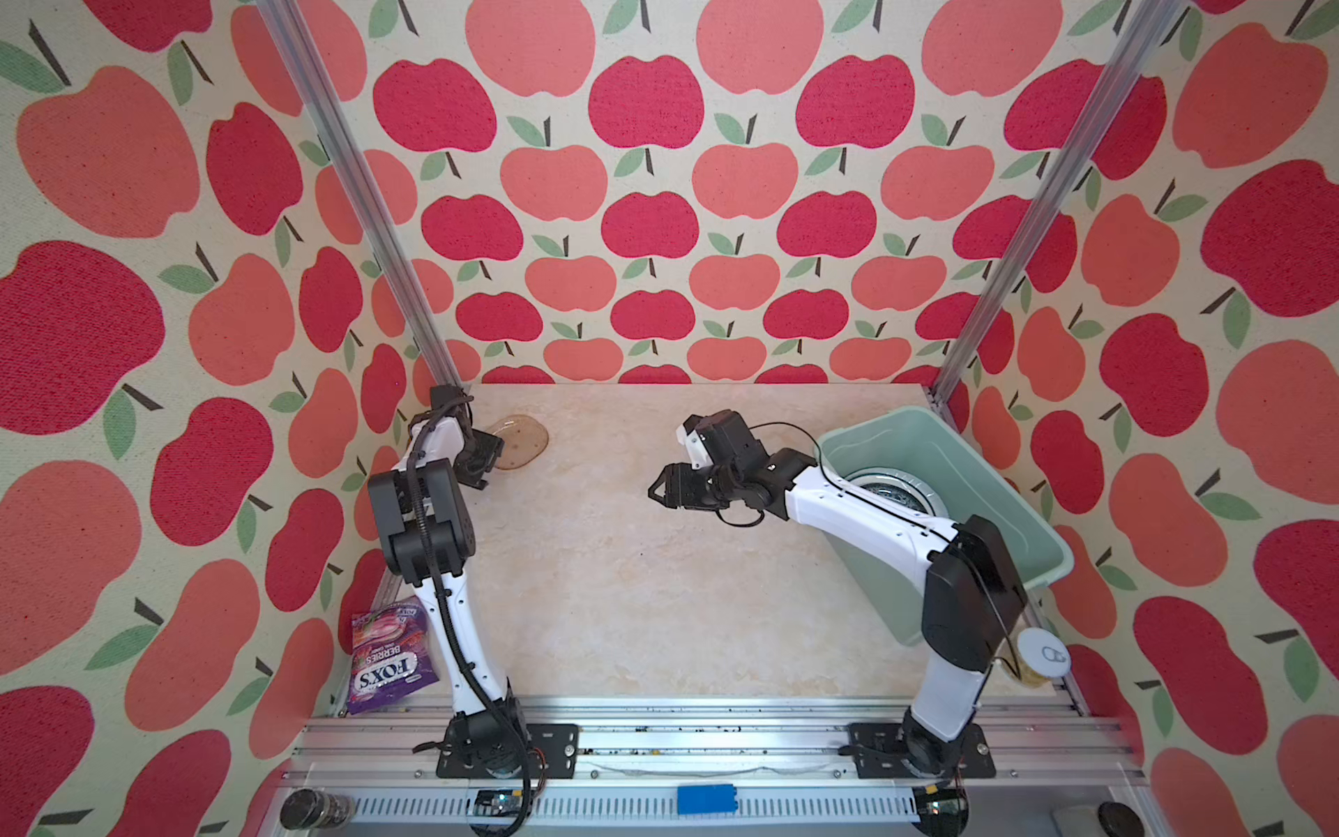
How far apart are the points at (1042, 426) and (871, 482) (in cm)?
31.9
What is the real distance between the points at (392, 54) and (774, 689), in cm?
113.5
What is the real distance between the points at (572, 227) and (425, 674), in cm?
81.3
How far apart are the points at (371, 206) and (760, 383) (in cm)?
88.1
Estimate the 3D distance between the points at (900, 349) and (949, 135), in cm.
45.0
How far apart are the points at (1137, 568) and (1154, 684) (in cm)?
15.8
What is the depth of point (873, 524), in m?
0.536
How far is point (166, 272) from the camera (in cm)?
54.9
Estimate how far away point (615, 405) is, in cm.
121.7
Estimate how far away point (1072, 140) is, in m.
0.830
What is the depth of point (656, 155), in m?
0.882
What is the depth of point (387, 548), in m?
0.593
